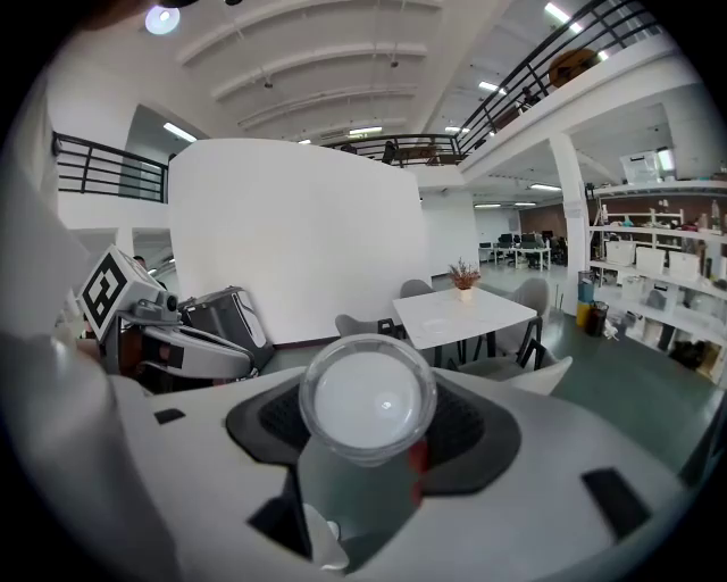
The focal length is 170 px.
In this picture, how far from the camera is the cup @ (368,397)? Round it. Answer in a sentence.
Measured from the camera, the cup @ (368,397) is 7 centimeters away.
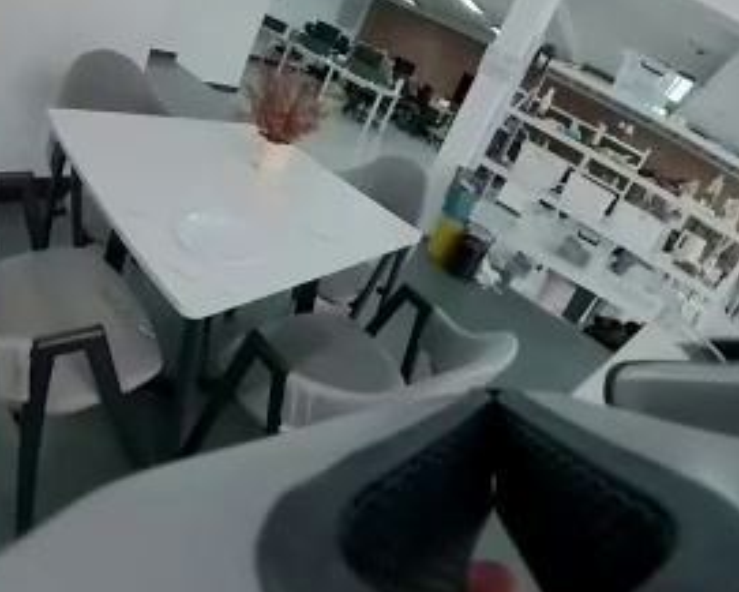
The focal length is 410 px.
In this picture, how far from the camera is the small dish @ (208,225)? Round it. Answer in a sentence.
Measured from the camera, the small dish @ (208,225) is 76 centimeters away.
